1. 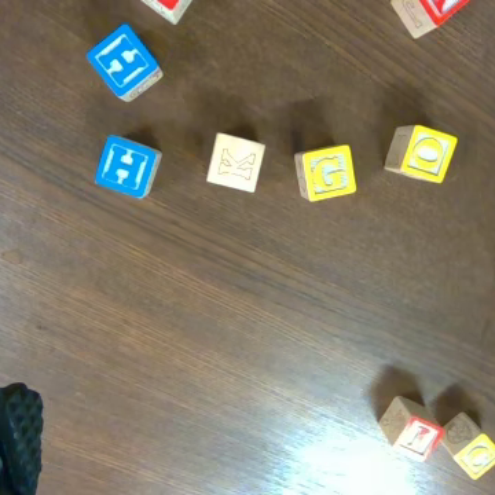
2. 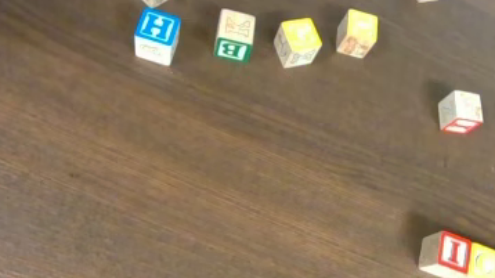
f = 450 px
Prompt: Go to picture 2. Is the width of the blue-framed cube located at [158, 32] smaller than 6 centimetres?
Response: Yes.

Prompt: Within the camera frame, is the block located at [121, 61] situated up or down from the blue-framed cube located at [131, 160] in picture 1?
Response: Up.

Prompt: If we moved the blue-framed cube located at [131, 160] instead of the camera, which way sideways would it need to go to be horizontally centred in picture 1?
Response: Right.

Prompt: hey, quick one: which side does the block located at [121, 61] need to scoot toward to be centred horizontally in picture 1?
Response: Right.

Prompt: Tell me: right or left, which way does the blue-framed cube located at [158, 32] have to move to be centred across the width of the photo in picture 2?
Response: Right.

